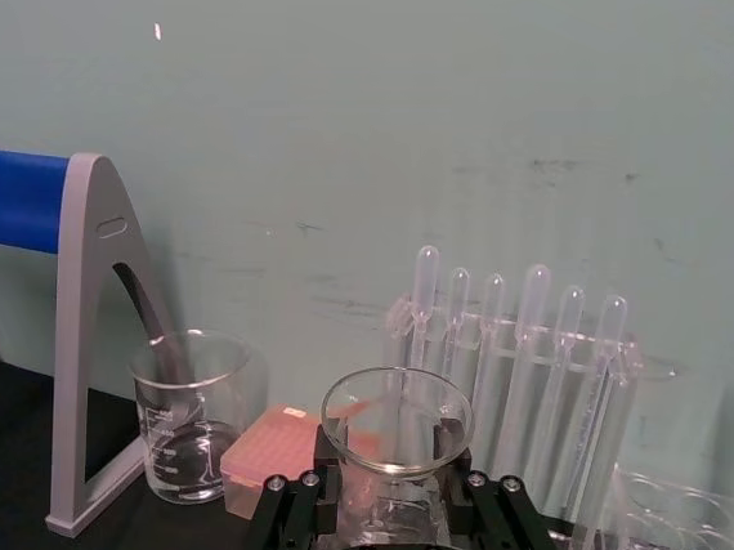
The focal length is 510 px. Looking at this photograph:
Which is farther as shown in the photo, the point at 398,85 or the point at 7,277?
the point at 7,277

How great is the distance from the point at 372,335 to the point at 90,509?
10.08 inches

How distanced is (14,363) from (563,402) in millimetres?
603

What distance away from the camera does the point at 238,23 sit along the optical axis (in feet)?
1.231

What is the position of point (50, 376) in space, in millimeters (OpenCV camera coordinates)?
(-362, 117, 574)

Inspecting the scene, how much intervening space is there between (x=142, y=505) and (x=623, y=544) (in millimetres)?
358

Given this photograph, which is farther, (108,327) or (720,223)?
(108,327)

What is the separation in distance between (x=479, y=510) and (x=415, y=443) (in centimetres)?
3.7

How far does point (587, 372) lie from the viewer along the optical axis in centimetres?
36.5

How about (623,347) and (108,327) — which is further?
(108,327)

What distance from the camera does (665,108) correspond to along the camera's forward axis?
0.303 metres

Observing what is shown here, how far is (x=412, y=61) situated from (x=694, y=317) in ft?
0.835

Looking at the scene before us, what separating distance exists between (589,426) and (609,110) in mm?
226

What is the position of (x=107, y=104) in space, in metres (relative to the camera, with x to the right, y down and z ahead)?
(-0.224, -0.147, 0.436)

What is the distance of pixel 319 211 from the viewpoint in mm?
402

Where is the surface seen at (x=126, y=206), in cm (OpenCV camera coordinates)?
(-18.0, -5.1, 37.9)

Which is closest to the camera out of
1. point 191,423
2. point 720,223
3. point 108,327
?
point 720,223

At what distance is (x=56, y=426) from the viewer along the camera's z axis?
36.6 cm

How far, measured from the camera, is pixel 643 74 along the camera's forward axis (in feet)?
0.986

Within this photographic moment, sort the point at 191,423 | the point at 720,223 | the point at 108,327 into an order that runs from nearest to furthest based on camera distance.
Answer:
the point at 720,223 < the point at 191,423 < the point at 108,327

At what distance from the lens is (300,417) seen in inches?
17.43

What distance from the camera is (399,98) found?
0.353m

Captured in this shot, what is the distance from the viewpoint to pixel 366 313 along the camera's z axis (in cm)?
41.7
